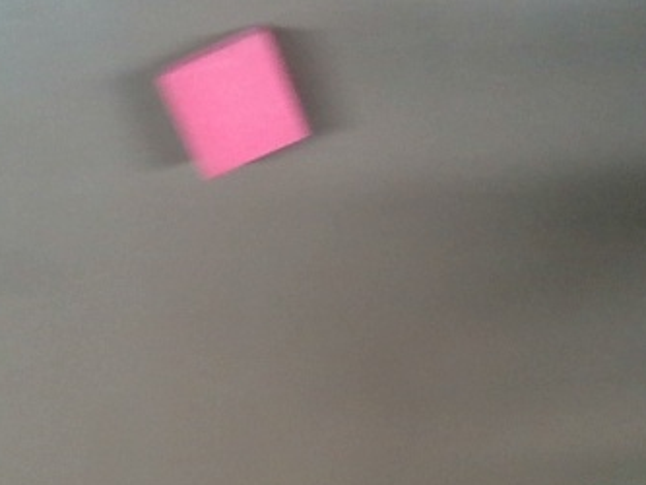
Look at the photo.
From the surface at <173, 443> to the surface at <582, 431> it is 12.0 inches.
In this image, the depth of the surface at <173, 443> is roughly 20.8 inches.
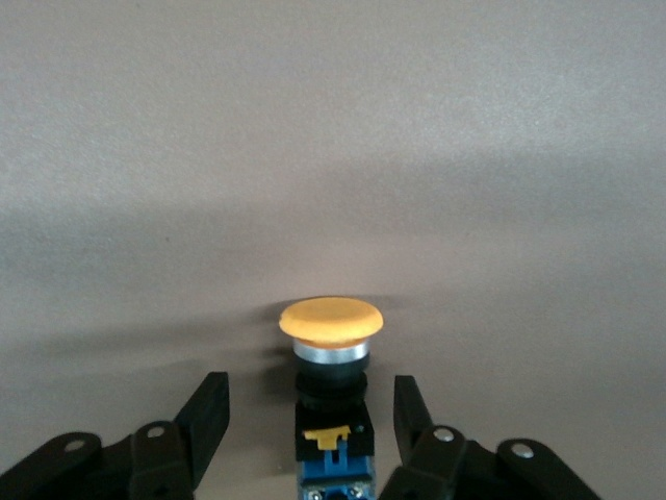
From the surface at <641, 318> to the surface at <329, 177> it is 6.1 inches.
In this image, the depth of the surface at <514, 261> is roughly 6.7 inches.
